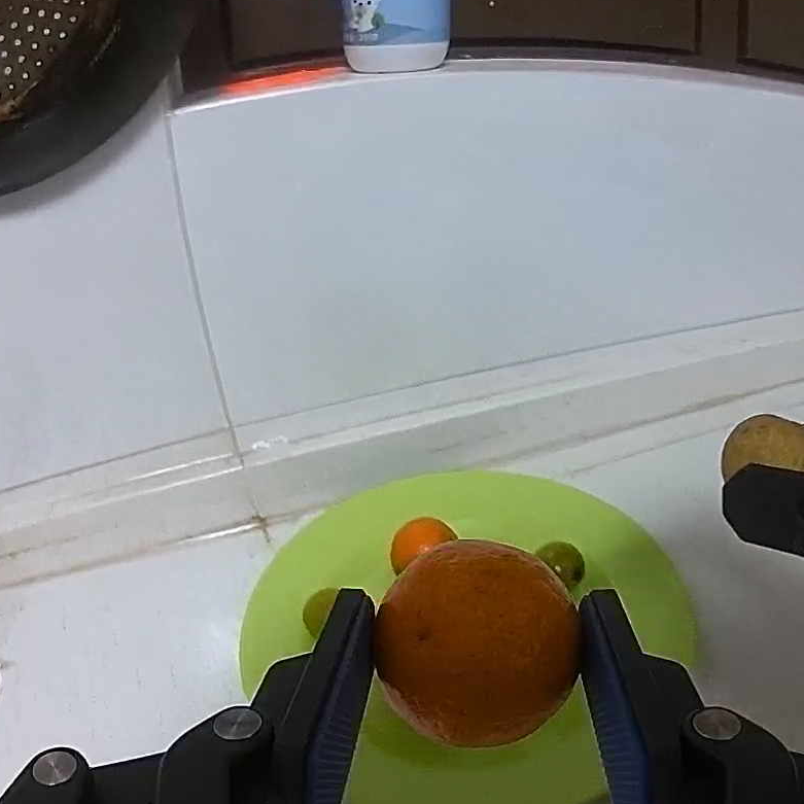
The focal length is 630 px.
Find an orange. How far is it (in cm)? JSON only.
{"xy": [477, 640], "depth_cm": 10.5}
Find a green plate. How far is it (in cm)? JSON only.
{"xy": [647, 569], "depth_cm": 31.7}
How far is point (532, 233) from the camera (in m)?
0.361
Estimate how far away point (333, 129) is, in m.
0.286
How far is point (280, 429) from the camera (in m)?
0.368
